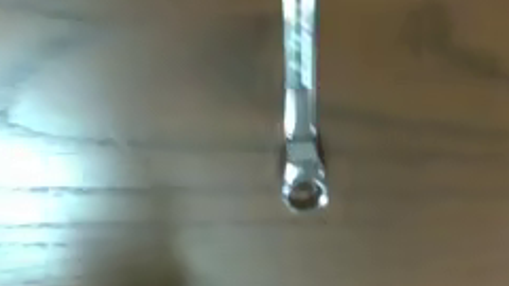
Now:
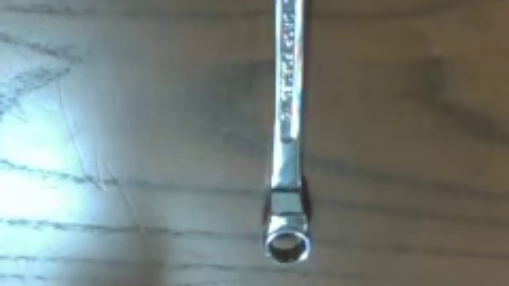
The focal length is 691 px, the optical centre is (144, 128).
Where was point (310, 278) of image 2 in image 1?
[328, 226]
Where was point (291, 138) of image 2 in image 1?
[304, 87]
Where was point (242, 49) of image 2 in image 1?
[252, 4]
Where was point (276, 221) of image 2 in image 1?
[293, 170]
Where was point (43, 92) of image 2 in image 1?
[61, 58]
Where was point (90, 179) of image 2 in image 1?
[109, 141]
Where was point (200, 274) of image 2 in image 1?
[220, 229]
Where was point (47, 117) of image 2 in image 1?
[65, 82]
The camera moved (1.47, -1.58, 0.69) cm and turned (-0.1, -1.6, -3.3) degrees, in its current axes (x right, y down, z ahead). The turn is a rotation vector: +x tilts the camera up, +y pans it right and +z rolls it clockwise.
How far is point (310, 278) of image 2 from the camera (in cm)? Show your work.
Match in image 1: (328, 226)
Lens distortion: small
Corrected for the turn = (328, 226) rotated by (0.1, 1.6, 3.3) degrees = (343, 237)
Disparity in y = 237 − 278 = -41 px
Pixels from centre = 237 − 128 = 109 px
Depth = (focal length × move down − pixels from centre × move ahead) / disparity = (691 × (-1.58) − 109 × 0.69) / (-41) = (-1091.78 − 75.21) / (-41) = -1166.99 / (-41) = 28.5 cm
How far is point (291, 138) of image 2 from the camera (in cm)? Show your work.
Match in image 1: (304, 87)
Lens distortion: small
Corrected for the turn = (304, 87) rotated by (0.1, 1.6, 3.3) degrees = (327, 95)
Disparity in y = 95 − 138 = -43 px
Pixels from centre = 95 − 128 = -33 px
Depth = (focal length × move down − pixels from centre × move ahead) / disparity = (691 × (-1.58) − (-33) × 0.69) / (-43) = (-1091.78 − (-22.77)) / (-43) = -1069.01 / (-43) = 24.9 cm
